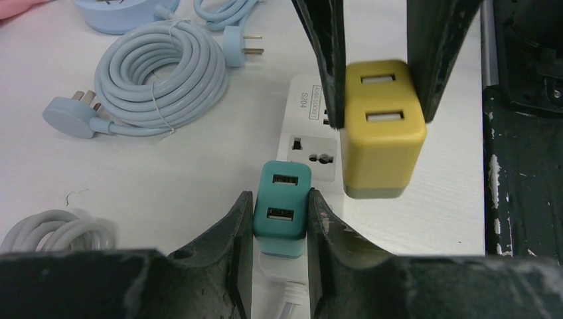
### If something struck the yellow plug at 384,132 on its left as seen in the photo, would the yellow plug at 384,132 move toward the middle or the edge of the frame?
the edge

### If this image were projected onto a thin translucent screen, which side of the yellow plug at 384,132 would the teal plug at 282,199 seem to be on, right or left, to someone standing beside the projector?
left

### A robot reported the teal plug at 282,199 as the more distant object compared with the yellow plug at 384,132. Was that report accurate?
yes

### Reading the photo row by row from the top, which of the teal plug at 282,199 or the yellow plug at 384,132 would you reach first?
the yellow plug

